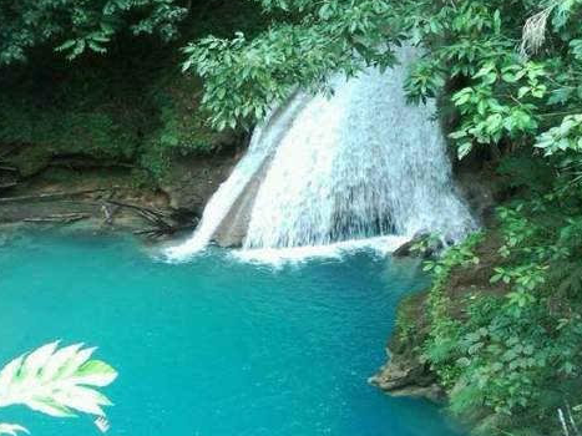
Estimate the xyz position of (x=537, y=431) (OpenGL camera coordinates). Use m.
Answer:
(1.37, -1.19, -4.21)

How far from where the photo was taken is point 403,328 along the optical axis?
6336 mm

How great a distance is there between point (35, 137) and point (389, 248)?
5260 mm

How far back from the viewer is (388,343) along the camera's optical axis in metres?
6.67

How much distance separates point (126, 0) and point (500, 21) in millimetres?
6001

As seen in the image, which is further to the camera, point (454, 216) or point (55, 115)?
point (55, 115)

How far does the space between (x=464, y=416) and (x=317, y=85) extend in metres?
2.71

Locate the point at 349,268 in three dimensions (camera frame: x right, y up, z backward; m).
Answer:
(0.65, -0.56, -8.32)

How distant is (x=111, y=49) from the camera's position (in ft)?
35.5

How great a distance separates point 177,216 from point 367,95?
282cm

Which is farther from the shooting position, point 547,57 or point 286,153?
point 286,153

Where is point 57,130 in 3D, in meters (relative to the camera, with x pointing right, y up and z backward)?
(-3.30, 1.24, -10.56)

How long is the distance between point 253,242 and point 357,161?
1607 millimetres

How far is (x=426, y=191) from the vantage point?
9206 mm

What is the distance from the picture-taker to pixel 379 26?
4.48 m

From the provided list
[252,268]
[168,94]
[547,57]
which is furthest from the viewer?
[168,94]

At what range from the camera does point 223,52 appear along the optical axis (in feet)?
15.6

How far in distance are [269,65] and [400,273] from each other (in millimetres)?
4009

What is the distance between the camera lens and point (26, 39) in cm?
930

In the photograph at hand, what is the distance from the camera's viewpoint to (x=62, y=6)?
9087 mm

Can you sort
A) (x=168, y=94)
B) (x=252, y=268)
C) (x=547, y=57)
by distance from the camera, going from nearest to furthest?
(x=547, y=57) < (x=252, y=268) < (x=168, y=94)

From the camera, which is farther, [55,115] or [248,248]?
[55,115]

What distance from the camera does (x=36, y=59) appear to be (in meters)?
10.7
